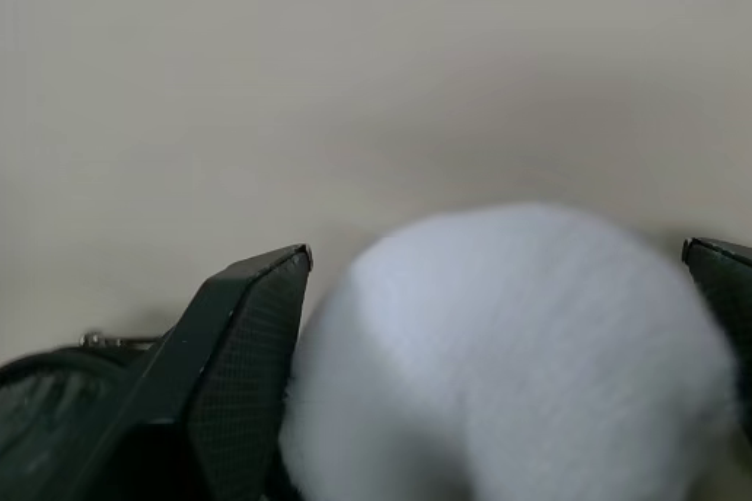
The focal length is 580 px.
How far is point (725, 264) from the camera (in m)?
0.082
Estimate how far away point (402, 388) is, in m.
0.076
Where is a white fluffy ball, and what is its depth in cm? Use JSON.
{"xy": [509, 375], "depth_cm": 6.9}
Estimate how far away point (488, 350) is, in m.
0.071
